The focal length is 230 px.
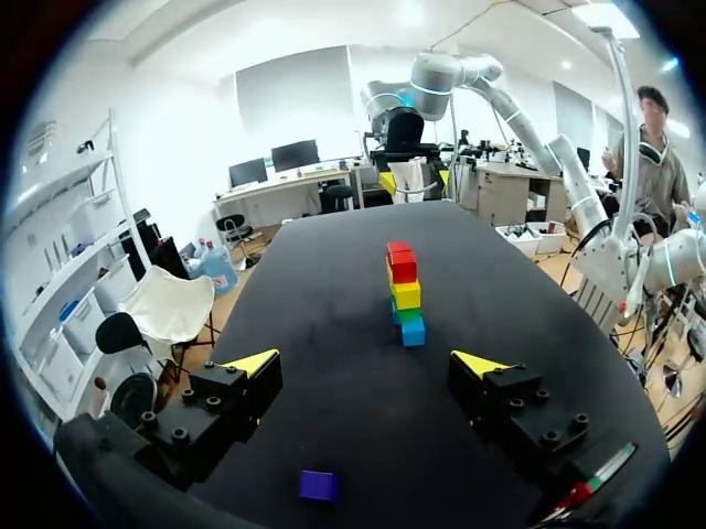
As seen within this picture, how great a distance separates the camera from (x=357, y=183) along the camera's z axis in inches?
102.54

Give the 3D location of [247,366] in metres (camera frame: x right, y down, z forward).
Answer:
(-0.049, 0.041, 0.083)

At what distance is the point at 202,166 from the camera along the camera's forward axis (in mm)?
2229

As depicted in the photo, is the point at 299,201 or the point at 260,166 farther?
the point at 299,201

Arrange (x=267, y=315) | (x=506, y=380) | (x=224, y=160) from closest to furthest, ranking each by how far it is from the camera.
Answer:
(x=506, y=380)
(x=267, y=315)
(x=224, y=160)

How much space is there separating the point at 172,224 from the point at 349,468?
2.627 metres

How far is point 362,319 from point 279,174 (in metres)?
3.120

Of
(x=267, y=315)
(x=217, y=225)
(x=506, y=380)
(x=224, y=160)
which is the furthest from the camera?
(x=224, y=160)

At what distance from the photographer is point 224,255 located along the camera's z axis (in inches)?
73.01

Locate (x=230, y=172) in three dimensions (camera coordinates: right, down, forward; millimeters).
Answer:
(-1981, -1440, 2814)

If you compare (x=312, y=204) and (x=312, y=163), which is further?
(x=312, y=204)

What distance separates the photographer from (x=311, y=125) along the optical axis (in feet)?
9.082

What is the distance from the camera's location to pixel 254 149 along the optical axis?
283.6 centimetres

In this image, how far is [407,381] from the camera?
266 mm

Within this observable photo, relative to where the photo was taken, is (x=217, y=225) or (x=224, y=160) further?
(x=224, y=160)

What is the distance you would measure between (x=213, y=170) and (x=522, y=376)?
349.4 cm

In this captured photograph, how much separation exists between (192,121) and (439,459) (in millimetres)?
3461

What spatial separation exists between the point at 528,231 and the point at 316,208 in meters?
2.804

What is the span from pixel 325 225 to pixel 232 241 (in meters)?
1.857

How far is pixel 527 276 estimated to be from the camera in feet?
1.336

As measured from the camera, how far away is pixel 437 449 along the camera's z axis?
0.596 feet

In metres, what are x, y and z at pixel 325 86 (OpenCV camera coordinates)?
(-0.536, -2.594, 2.507)

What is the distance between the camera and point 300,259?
0.588m
